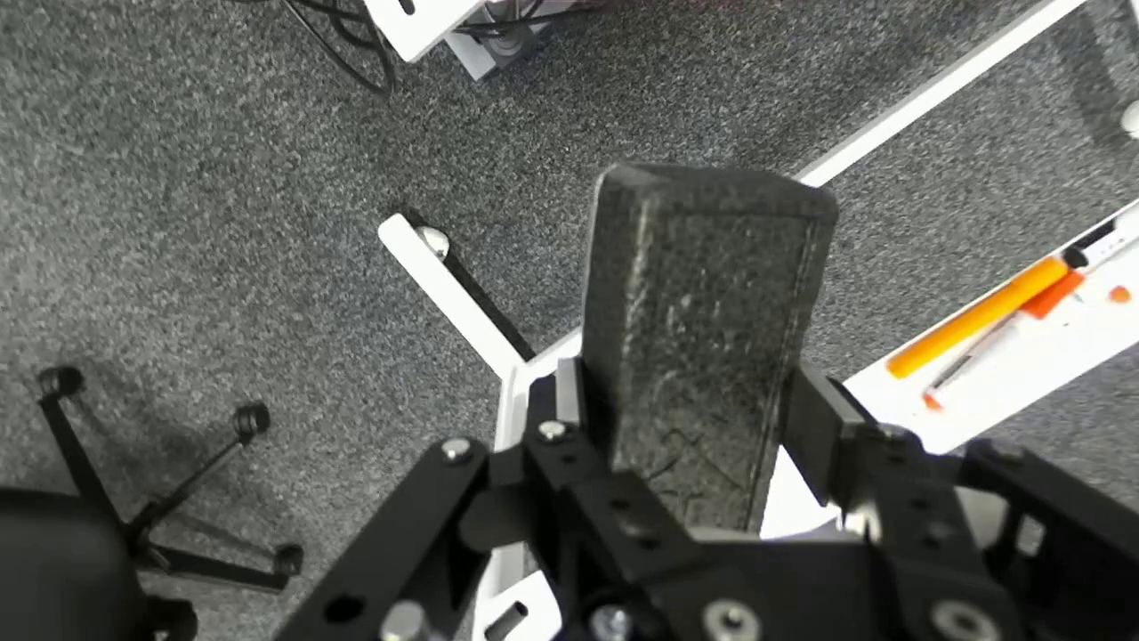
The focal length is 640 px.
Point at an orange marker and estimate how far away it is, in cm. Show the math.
Pixel: (1046, 272)
Edges: (892, 373), (1063, 262)
Size in the image = √((1063 - 892)² + (373 - 262)²) = 204 px
Real size ≈ 15.1 cm
Distance = focal length × real size / size in the image = 640 × 15.1 / 204 = 47.4 cm
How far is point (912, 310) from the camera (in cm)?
128.5
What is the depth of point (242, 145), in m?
1.157
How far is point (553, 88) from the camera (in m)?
1.130
